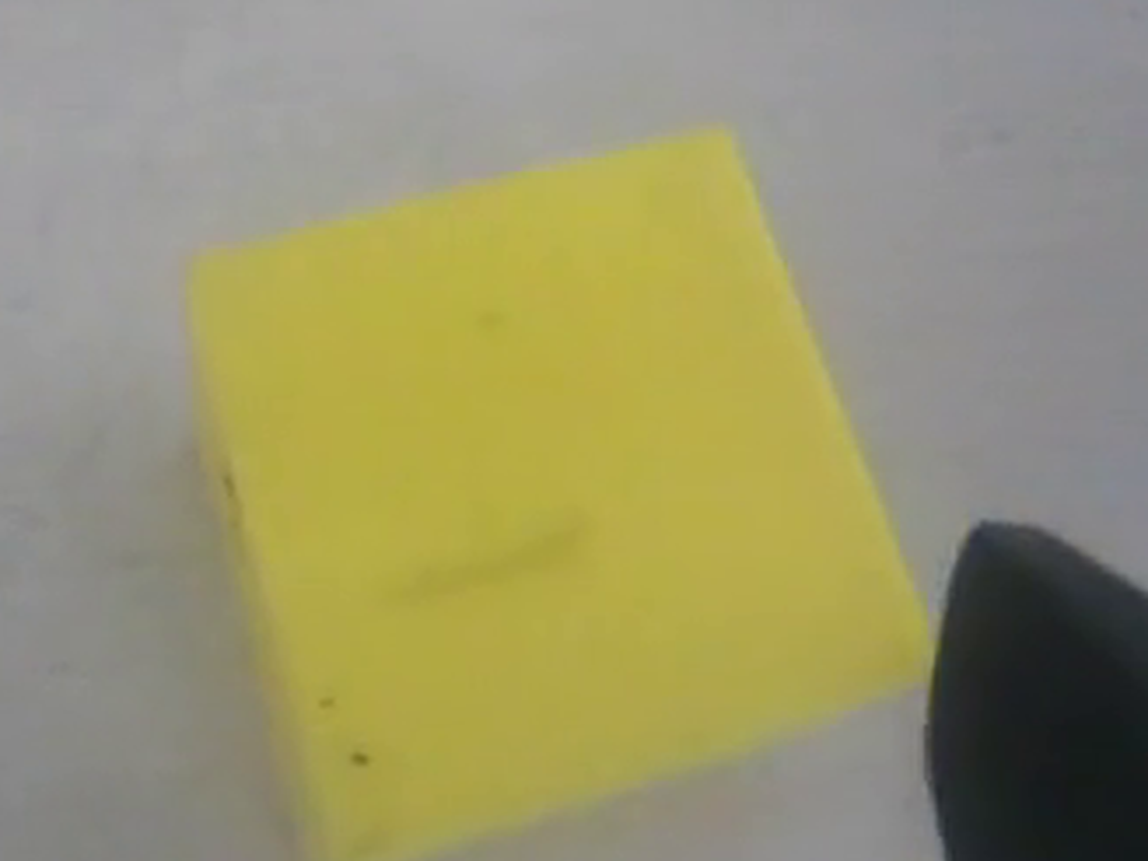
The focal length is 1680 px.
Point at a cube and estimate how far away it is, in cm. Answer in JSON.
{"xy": [565, 544], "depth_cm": 16.3}
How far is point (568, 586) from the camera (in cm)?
16.1
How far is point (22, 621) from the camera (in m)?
0.216
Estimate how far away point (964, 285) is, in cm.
24.4
